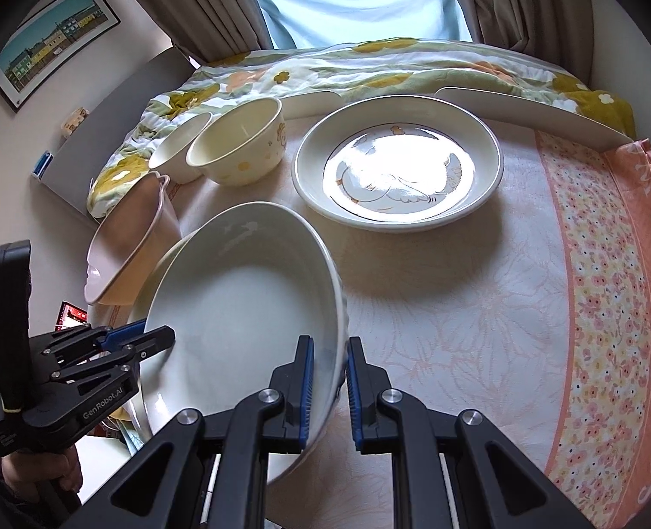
The camera sees the spot at (149, 143) at a depth of 80 cm.
Straight-line distance, the spot at (305, 154) to the spot at (544, 274): 22 cm.
From the lens, the spot at (456, 195) is about 18 cm away.
Relative to the camera, the spot at (274, 233) sits at a depth of 15 cm.
From where the picture was taken, the spot at (544, 274) is about 14 cm away.
Of the spot at (305, 154) and the spot at (135, 339), the one with the larger depth is the spot at (305, 154).
From the look of it, the spot at (138, 316) is 20 cm from the camera.
